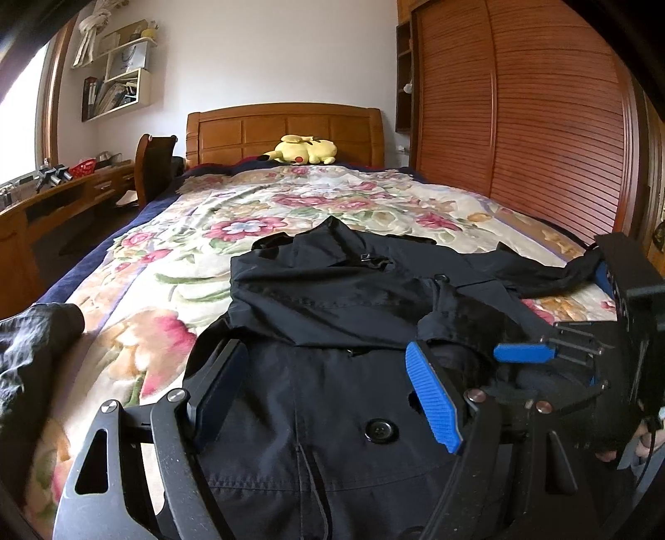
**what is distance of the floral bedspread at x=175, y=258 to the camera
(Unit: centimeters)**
43.3

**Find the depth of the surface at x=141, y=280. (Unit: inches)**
14.2

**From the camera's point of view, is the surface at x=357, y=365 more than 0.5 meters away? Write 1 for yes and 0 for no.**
0

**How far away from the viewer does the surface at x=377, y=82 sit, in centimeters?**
145.7

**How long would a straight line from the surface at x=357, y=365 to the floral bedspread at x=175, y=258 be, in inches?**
15.8

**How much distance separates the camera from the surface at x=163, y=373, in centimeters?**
20.7

